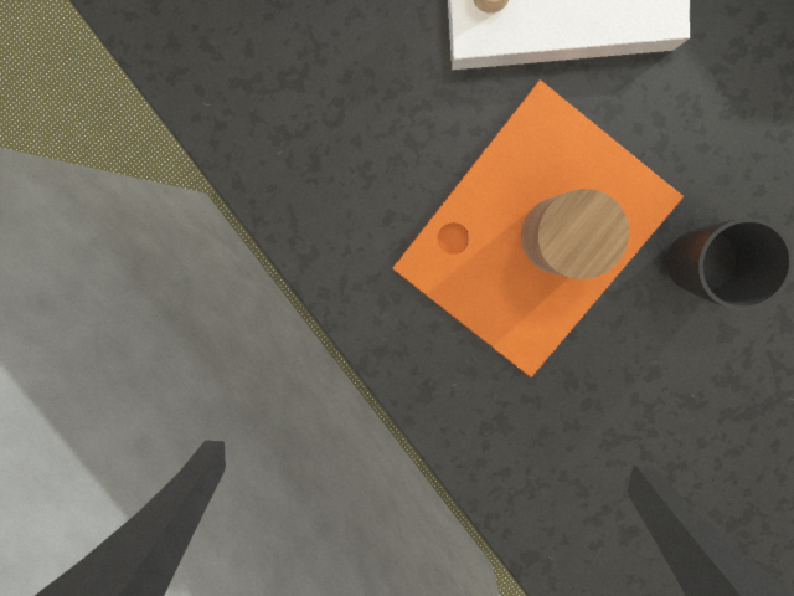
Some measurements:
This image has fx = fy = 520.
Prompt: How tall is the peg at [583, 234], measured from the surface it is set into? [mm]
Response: approximately 46 mm

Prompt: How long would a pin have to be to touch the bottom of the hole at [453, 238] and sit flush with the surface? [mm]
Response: approximately 6 mm

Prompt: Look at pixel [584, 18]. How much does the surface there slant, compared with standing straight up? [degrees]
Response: approximately 90°

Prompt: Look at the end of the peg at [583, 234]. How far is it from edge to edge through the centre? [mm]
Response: approximately 47 mm

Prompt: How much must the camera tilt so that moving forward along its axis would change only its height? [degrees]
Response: approximately 7°

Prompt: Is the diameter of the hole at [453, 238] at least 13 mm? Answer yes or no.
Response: yes

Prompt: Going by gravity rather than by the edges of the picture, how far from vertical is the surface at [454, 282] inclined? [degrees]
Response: approximately 90°

